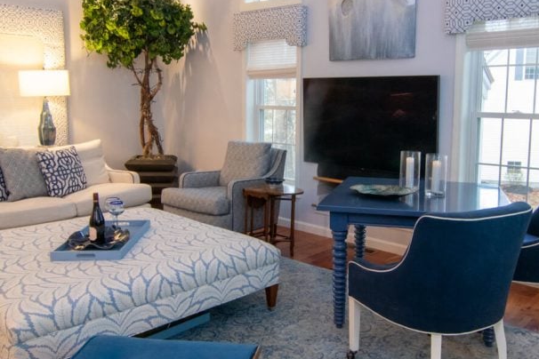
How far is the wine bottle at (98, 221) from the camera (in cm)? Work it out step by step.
Edge pixels: (97, 192), (97, 244)
True span ≈ 29.3 cm
Span in the image = 244 − 192 = 52 px
Focal length ≈ 510 px
Distance = focal length × true span / span in the image = 510 × 29.3 / 52 = 287.4 cm
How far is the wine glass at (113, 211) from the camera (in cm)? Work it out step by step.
Edge pixels: (115, 196), (115, 230)
True span ≈ 21.4 cm
Span in the image = 230 − 196 = 34 px
Distance = focal length × true span / span in the image = 510 × 21.4 / 34 = 321.0 cm
